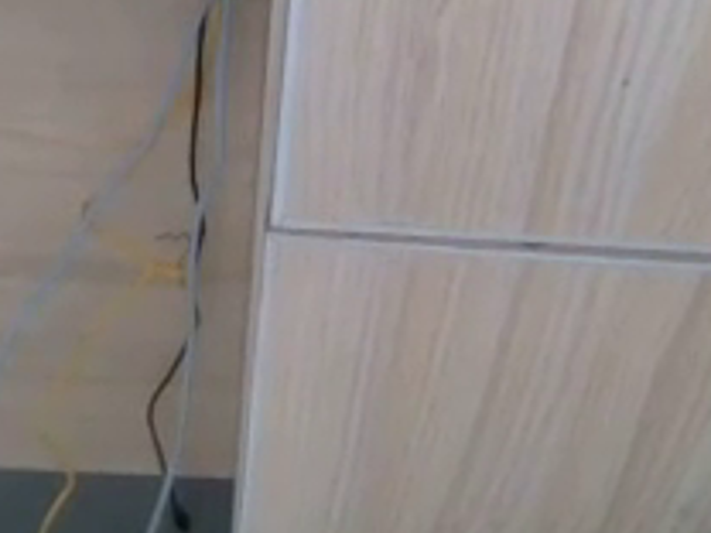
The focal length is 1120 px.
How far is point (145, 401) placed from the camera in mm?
1173

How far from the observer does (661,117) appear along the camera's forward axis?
0.385 meters

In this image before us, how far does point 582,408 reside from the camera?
49.2 centimetres

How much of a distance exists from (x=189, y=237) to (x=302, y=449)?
21.52 inches

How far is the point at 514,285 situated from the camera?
1.440 feet

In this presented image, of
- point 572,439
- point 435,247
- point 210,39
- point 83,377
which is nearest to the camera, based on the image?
point 435,247

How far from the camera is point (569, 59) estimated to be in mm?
367

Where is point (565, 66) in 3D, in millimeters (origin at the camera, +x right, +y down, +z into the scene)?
(70, -66, 369)

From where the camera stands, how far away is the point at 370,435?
500mm

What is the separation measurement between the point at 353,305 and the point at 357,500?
0.126 meters

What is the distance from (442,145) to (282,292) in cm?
9.2

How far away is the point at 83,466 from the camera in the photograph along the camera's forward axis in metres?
1.254

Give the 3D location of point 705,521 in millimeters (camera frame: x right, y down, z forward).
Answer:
(167, 120, 551)

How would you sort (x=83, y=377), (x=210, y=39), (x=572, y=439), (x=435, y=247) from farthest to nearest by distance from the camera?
(x=83, y=377) > (x=210, y=39) > (x=572, y=439) > (x=435, y=247)

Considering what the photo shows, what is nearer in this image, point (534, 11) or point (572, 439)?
point (534, 11)

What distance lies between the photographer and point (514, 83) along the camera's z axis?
14.66 inches

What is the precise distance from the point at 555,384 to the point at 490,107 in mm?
149

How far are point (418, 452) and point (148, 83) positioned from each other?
50.5 cm

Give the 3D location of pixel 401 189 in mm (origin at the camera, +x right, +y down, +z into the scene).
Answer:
(17, -27, 403)

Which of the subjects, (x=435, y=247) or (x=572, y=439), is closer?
(x=435, y=247)

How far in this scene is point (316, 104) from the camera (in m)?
0.376

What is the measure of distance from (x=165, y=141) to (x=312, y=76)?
607mm

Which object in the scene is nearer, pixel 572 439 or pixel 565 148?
pixel 565 148
